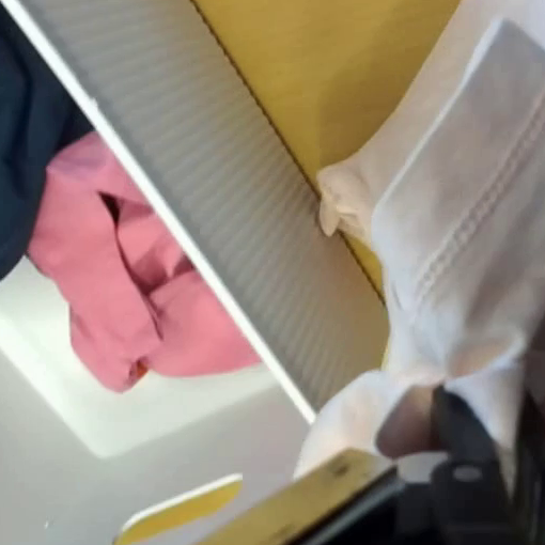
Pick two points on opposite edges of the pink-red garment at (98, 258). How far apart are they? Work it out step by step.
Actual span ≈ 13.5 cm
Endpoints: (45, 185), (183, 377)
Span in the image = √((183 - 45)² + (377 - 185)²) = 236 px
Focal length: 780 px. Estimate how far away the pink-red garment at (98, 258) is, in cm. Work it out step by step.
Depth = focal length × actual span / span in the image = 780 × 13.5 / 236 = 44.6 cm
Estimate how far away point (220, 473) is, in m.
0.461
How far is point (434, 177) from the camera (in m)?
0.157
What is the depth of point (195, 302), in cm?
44.2
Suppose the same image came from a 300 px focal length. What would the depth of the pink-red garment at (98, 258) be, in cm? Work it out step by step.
Depth = focal length × actual span / span in the image = 300 × 13.5 / 236 = 17.2 cm
